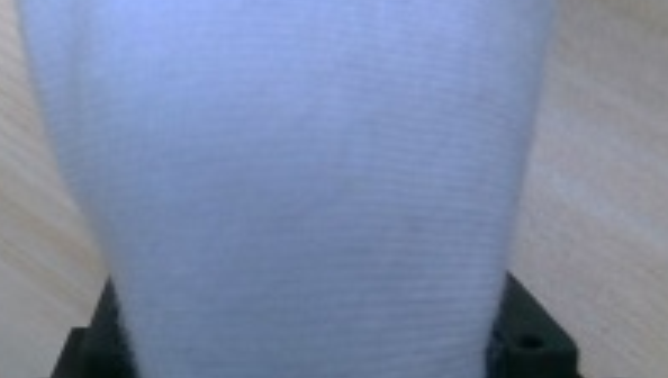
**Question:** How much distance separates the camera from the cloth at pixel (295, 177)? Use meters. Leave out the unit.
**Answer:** 0.052

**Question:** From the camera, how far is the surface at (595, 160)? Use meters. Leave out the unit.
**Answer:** 0.132

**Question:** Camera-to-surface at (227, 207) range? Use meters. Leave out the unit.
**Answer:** 0.052

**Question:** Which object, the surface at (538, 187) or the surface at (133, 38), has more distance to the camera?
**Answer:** surface at (538, 187)

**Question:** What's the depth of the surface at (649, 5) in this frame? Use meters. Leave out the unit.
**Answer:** 0.134

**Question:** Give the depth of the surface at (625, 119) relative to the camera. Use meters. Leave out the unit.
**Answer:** 0.133

